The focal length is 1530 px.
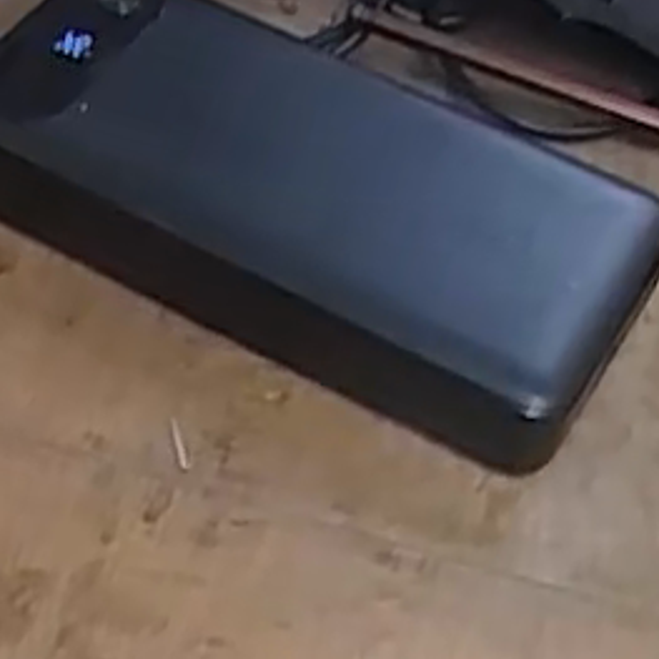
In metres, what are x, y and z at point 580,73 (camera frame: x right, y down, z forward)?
(0.062, -0.063, 0.388)

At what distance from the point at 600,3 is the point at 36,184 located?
144 mm

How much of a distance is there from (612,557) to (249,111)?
127 mm

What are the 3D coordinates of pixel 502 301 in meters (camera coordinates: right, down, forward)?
(0.035, -0.006, 0.318)

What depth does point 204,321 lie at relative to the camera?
0.33 meters

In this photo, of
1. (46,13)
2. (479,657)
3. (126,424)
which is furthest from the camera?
(46,13)

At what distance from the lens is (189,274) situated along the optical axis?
0.33 m

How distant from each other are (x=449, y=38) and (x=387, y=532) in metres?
0.14

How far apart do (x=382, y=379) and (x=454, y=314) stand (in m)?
0.02

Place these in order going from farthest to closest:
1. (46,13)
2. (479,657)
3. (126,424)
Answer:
(46,13) > (126,424) > (479,657)

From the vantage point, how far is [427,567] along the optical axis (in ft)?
0.98

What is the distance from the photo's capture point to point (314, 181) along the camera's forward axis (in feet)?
1.09

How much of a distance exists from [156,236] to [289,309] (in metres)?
0.03

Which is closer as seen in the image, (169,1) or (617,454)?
(617,454)

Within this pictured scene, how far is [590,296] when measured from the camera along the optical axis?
32.5 centimetres

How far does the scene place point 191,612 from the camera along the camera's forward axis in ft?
0.93

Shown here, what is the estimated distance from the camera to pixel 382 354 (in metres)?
0.31

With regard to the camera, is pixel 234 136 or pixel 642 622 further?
pixel 234 136

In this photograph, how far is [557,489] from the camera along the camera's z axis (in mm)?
315

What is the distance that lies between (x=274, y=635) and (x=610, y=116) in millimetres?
173

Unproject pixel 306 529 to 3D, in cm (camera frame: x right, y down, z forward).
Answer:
(-0.4, 3.9, 30.1)

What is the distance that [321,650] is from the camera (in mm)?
283

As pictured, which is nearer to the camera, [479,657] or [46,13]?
[479,657]
